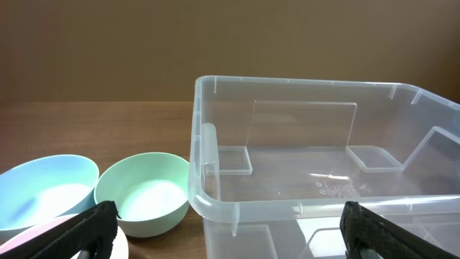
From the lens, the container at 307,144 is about 44.0 cm away.
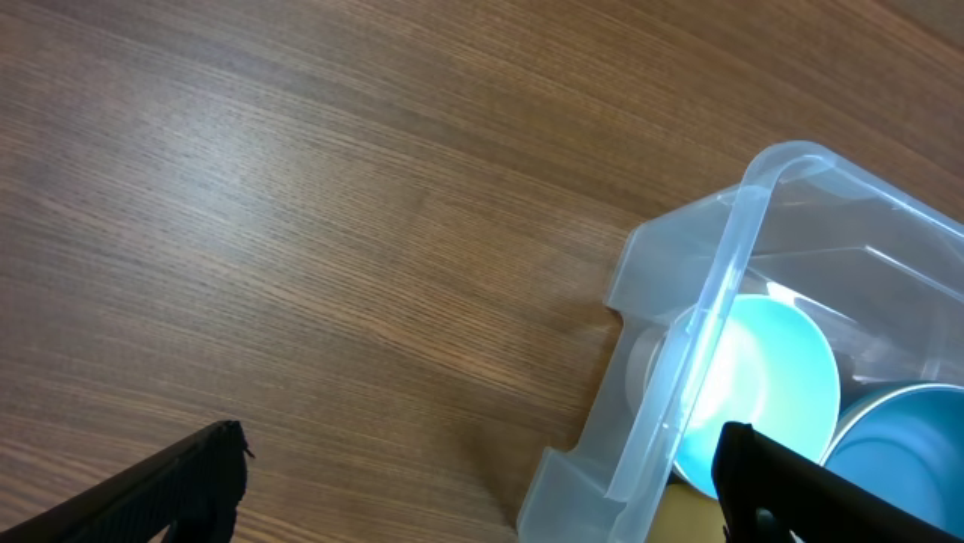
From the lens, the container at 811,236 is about 27.4 cm away.
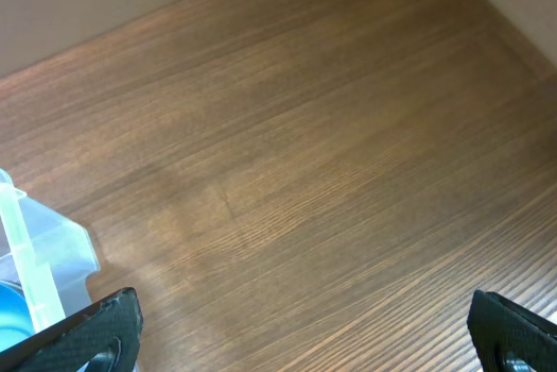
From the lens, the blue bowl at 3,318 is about 32.3 cm away.
